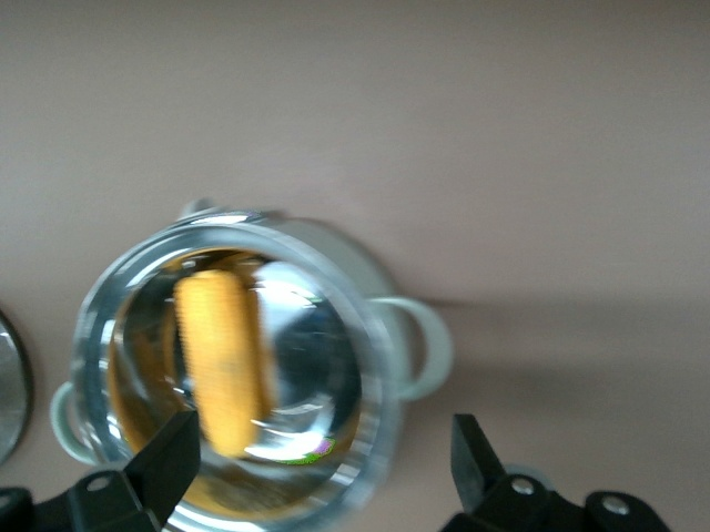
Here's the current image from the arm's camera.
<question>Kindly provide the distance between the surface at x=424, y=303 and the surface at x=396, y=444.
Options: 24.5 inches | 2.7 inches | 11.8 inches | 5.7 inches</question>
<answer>5.7 inches</answer>
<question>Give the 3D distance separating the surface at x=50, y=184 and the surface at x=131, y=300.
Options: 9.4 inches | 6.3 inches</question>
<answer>9.4 inches</answer>
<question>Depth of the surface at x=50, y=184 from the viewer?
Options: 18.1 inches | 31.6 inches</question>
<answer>18.1 inches</answer>
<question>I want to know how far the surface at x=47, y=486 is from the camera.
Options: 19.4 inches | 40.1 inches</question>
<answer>19.4 inches</answer>
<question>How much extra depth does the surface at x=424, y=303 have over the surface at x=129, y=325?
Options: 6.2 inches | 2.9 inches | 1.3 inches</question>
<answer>2.9 inches</answer>
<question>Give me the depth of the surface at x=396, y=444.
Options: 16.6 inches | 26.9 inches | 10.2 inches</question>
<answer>16.6 inches</answer>
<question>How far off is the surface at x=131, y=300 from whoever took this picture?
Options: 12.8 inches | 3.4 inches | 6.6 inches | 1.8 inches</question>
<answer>12.8 inches</answer>
